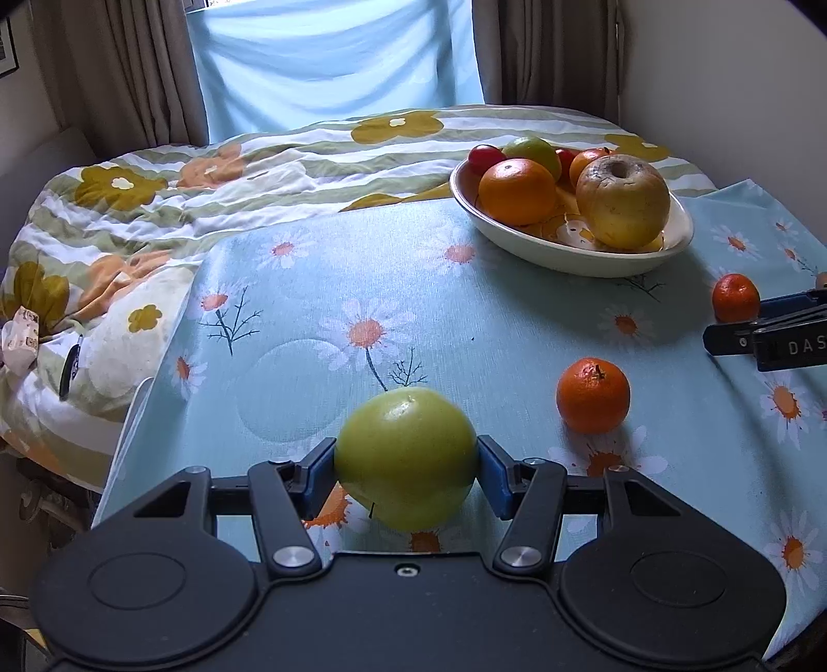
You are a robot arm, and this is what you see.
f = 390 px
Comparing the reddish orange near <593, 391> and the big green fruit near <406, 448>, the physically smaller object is the reddish orange.
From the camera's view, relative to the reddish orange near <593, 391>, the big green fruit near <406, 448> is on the left.
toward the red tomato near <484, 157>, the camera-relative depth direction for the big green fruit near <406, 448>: farther
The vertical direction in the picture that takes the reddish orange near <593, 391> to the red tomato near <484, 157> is up.
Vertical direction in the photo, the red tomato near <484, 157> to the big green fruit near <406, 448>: down.
